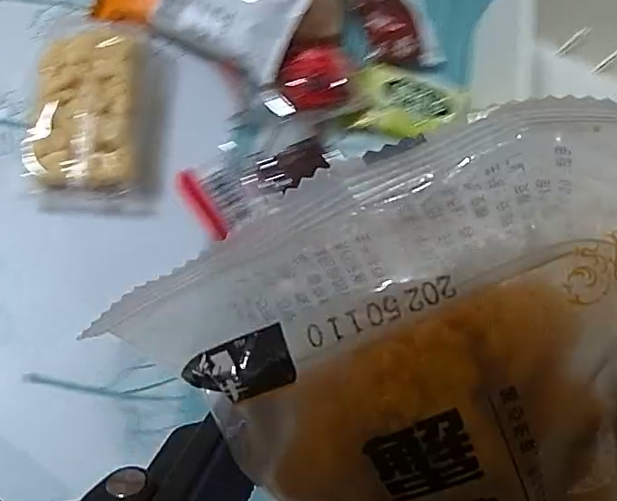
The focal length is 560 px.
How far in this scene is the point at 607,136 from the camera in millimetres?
75

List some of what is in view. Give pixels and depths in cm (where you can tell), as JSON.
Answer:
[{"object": "yellow-green sweet", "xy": [411, 100], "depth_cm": 32.9}, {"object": "white packet", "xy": [225, 24], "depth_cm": 28.8}, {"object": "red wrapper", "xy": [313, 77], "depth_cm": 29.6}, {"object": "dark red packet", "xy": [389, 24], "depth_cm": 34.1}, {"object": "clear noodle-snack bag", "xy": [442, 370]}]

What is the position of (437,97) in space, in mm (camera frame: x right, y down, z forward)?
(78, -96, 333)

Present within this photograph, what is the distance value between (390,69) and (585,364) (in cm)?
28.3

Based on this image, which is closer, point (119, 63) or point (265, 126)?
point (119, 63)

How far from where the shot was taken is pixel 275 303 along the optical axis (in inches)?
3.43

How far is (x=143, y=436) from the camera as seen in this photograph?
0.271 meters

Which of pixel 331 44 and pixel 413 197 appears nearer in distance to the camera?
pixel 413 197

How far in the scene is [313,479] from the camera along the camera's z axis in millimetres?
91

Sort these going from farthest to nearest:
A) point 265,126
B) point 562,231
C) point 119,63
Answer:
1. point 265,126
2. point 119,63
3. point 562,231

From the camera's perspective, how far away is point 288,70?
0.968ft

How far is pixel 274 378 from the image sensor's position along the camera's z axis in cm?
8.7

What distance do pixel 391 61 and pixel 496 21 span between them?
7.4 cm

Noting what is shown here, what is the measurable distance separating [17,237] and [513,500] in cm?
27.8

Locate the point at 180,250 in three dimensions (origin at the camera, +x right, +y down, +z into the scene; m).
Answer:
(-0.070, 0.000, 0.297)

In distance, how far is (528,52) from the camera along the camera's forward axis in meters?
0.271

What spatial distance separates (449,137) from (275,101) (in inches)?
9.08

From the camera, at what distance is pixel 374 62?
1.112 ft
